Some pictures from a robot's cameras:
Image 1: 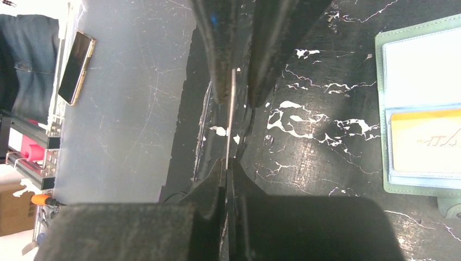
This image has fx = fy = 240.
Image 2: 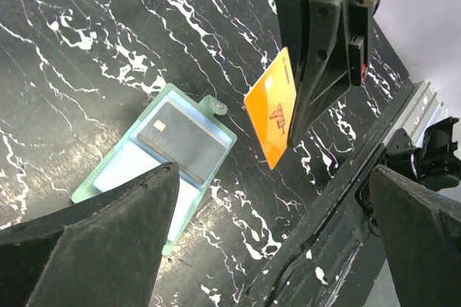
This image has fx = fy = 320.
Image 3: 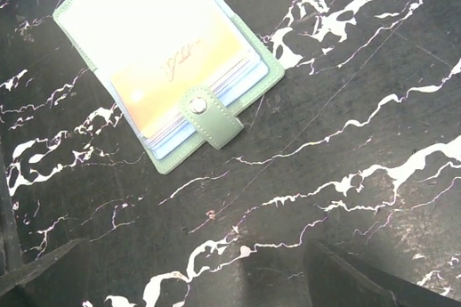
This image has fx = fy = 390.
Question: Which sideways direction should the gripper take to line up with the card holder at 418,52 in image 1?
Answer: right

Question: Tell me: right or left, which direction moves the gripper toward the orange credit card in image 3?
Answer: left

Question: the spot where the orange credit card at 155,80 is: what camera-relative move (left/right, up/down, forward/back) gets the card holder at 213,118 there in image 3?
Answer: left: 0.038 meters, up: 0.033 meters and forward: 0.034 meters

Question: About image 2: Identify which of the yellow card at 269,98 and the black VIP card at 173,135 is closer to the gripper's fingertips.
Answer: the yellow card

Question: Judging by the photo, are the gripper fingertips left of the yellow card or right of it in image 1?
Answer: left

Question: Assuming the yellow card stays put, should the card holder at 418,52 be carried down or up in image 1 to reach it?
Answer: down

